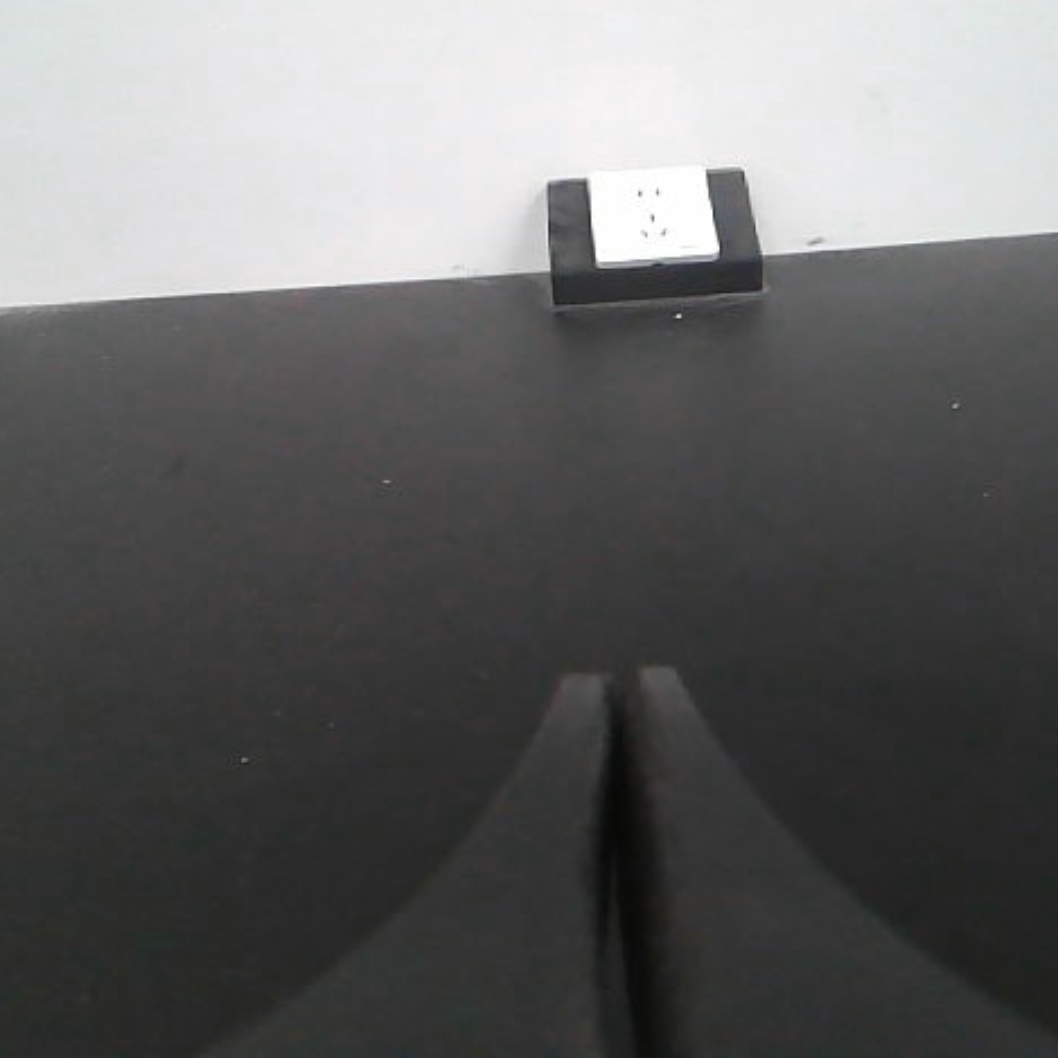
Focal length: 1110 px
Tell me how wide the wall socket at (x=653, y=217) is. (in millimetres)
84 millimeters
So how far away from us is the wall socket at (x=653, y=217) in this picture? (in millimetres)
774 millimeters
